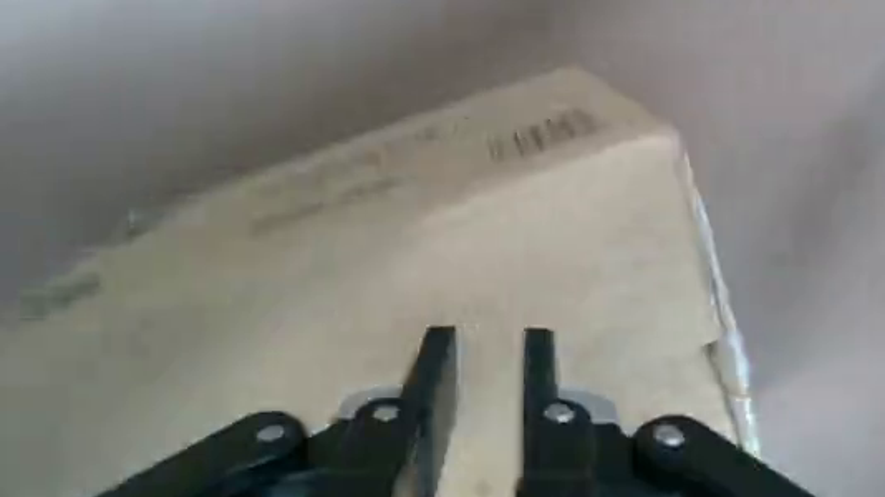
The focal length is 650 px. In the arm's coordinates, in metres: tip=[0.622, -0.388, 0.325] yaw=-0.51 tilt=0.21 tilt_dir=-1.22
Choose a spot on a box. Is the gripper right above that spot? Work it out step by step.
Box: at (491, 229)
Spot straight below the gripper: (464, 191)
Offset right in the image ≈ 0.010 m
Offset up in the image ≈ -0.014 m
Image right, in the arm's axes = (cos(yaw), sin(yaw)) = (cos(-0.51), sin(-0.51)) = (0.873, -0.488)
Image up, in the arm's axes = (-sin(yaw), cos(yaw)) = (0.488, 0.873)
Move = offset right · image right + offset up · image up = 0.010 · (0.873, -0.488) + (-0.014) · (0.488, 0.873) = (0.002, -0.017) m
New position = tip + move = (0.622, -0.388) + (0.002, -0.017) = (0.624, -0.405) m
Distance to move = √(0.002² + (-0.017)²) = 0.017 m
Lined up (within 0.02 m)? 0.017 < 0.02, so yes
